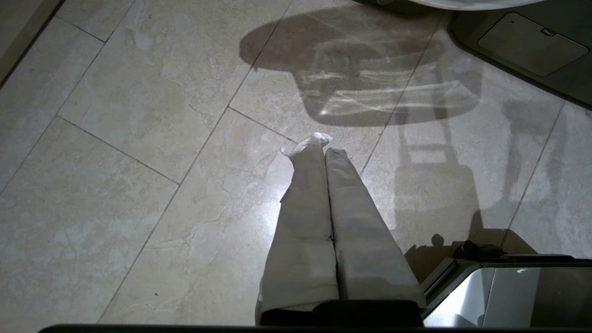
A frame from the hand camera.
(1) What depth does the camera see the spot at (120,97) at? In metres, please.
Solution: 0.652
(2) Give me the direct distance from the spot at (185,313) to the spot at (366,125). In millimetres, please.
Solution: 528
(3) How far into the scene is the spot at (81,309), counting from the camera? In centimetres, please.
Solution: 58.7
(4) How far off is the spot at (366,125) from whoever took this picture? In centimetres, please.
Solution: 64.7
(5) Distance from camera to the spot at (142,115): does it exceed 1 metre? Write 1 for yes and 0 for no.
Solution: 0
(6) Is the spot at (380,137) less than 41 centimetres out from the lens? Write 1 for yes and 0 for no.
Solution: 0
